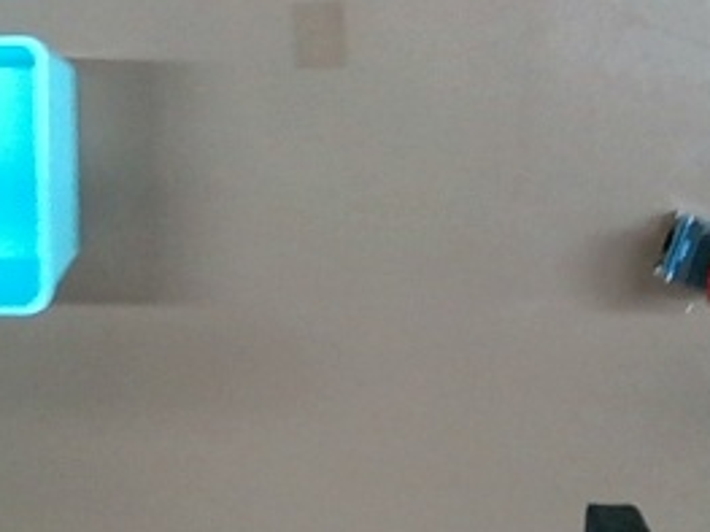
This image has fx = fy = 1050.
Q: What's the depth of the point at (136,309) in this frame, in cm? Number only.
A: 49.2
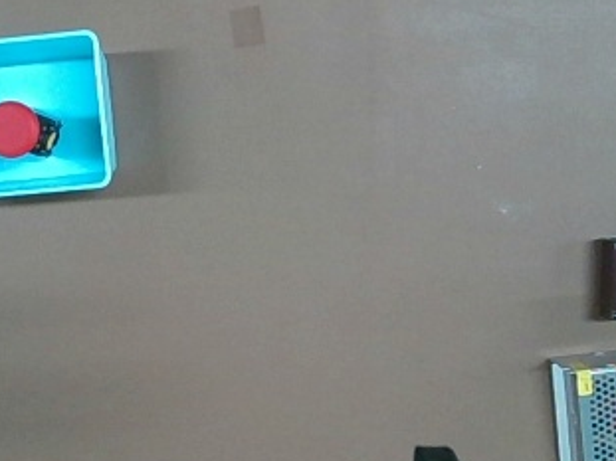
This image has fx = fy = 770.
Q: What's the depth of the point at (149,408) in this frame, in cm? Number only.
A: 61.6
